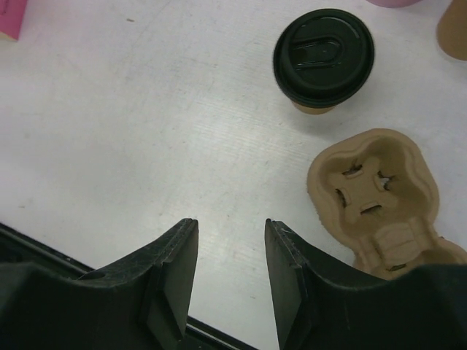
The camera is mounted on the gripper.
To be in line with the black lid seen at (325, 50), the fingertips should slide 83 mm to the right.
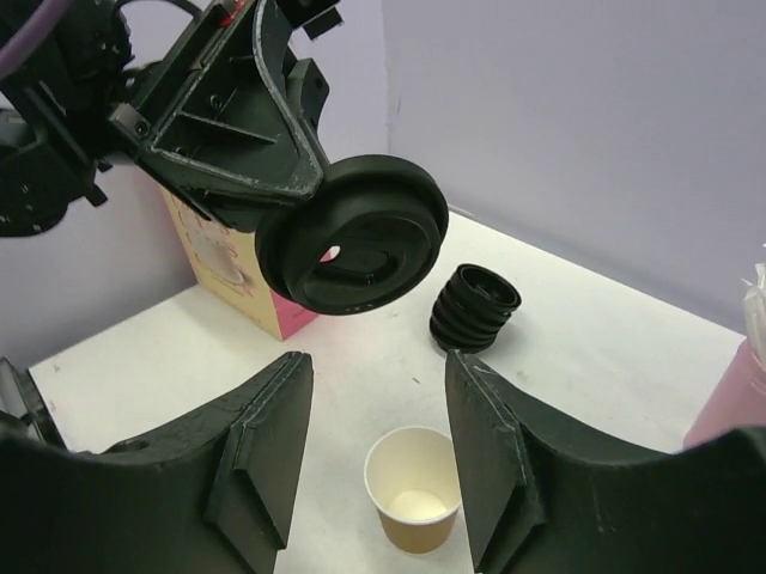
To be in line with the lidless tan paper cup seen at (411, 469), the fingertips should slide 32 mm to the right.
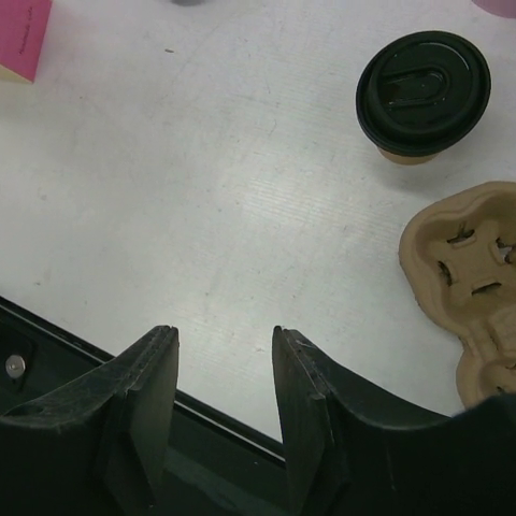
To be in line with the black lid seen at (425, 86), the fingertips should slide 141 mm to the right.
